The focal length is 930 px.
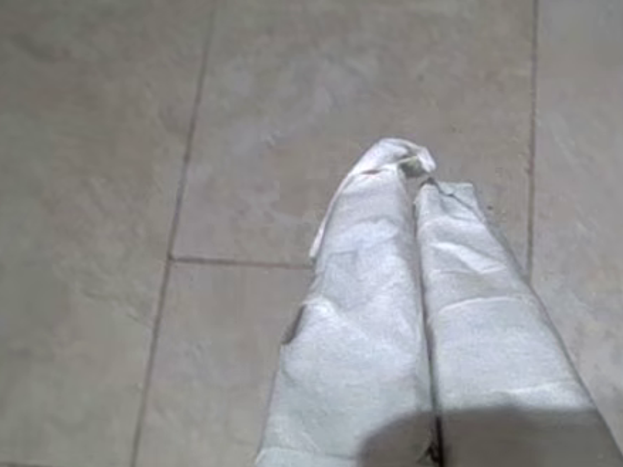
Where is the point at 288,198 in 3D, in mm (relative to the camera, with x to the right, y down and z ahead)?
(-23, -35, 909)

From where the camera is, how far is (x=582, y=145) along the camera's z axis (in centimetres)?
88.1

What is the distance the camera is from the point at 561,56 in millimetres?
922

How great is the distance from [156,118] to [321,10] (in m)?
0.211

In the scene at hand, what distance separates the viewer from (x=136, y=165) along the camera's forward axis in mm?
949

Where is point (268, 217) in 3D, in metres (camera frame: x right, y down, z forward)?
(-0.042, -0.015, 0.904)

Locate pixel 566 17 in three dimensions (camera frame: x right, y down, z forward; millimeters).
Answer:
(261, -221, 939)

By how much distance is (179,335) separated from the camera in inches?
34.24

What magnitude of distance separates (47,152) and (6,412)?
0.274 metres

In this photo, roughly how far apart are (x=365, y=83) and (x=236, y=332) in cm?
29.0

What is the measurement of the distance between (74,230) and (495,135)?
0.431m

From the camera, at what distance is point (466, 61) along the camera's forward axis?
3.072 feet

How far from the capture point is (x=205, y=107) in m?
0.963

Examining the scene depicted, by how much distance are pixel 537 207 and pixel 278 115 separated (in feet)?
0.910

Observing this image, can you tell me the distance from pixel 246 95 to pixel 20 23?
0.287 meters

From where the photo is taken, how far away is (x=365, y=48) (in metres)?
0.962

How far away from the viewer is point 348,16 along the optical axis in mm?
982

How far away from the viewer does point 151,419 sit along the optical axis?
2.768ft
